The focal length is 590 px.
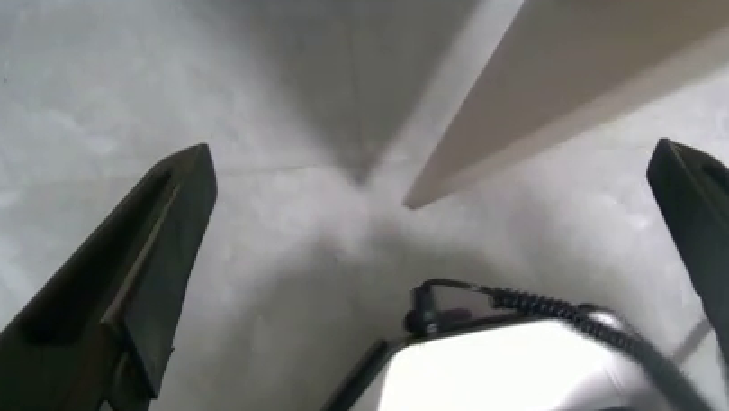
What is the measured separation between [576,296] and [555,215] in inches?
4.89

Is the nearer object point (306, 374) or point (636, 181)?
point (306, 374)

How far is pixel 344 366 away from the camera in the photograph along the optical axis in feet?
2.54

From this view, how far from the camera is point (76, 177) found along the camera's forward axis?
75.1 centimetres

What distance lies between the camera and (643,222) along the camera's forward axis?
909mm

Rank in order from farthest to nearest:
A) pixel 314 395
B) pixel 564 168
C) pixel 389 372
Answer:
pixel 564 168, pixel 314 395, pixel 389 372

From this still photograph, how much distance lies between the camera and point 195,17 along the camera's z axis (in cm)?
80.9

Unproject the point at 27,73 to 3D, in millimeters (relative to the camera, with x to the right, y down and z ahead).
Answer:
(-427, -169, 756)

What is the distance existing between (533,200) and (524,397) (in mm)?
360

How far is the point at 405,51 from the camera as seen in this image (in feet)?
2.83

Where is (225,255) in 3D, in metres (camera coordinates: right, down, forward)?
(-0.178, 0.063, 0.770)

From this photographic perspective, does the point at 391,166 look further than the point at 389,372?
Yes

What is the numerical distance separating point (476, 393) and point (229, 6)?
0.60 meters

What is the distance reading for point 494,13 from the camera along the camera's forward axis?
0.90 m

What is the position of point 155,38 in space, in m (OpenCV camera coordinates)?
(-0.280, -0.225, 0.794)

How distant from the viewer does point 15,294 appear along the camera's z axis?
71.9 centimetres

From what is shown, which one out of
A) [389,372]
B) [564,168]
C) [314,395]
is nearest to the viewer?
[389,372]

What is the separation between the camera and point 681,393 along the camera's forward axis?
1.990ft

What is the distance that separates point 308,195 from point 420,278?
19.1 cm

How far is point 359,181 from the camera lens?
2.677 feet

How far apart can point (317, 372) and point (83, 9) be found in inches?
22.29

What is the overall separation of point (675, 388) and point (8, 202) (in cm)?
79.9
